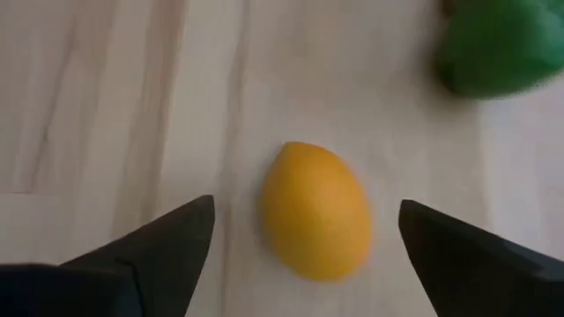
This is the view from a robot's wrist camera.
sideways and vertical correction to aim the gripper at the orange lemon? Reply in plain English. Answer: Move 0.005 m to the right and 0.017 m down to align with the orange lemon.
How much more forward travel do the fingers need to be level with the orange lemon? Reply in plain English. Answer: Approximately 0.027 m.
